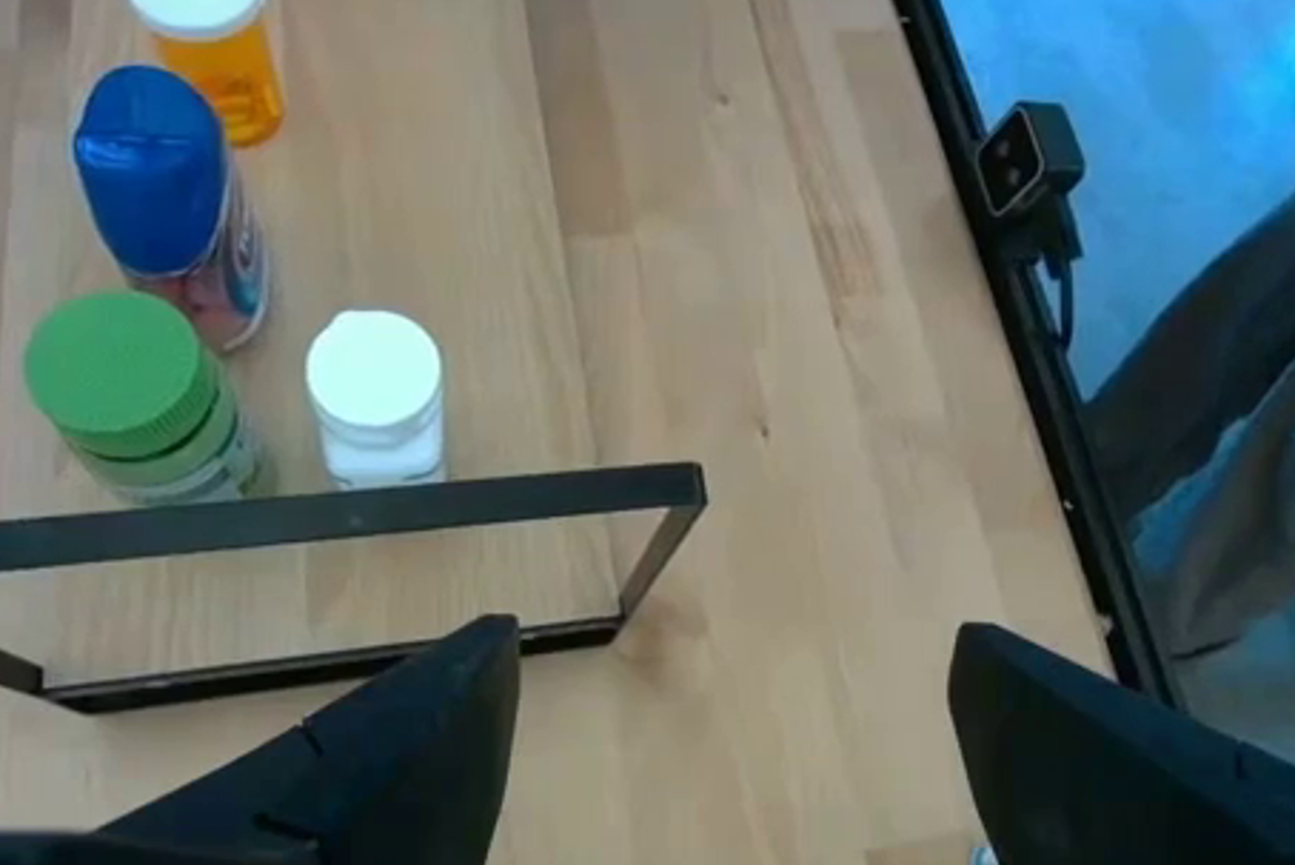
Give your best guess for how wide the ribbed cap at pixel (124, 378) is. Roughly is fine. Around 4 cm.
Distance between the ribbed cap at pixel (124, 378) and the blue-capped bottle at pixel (155, 167) please
Roughly is fine. Around 7 cm.
I'd like the distance from the camera to the ribbed cap at pixel (124, 378). Roughly is fine. Around 25 cm.
